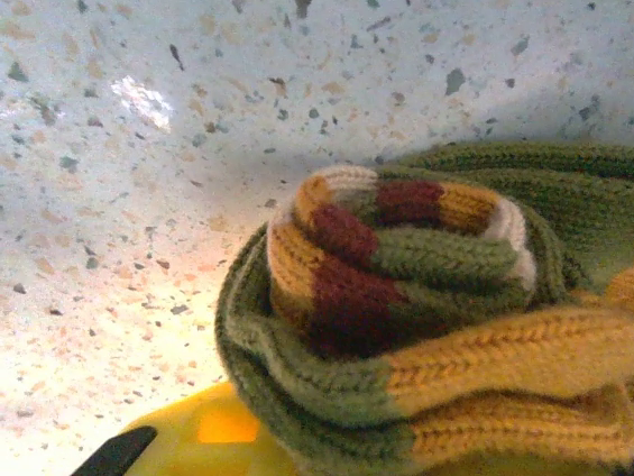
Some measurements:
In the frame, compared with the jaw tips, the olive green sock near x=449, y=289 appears higher.
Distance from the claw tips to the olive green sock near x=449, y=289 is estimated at 0.038 metres.
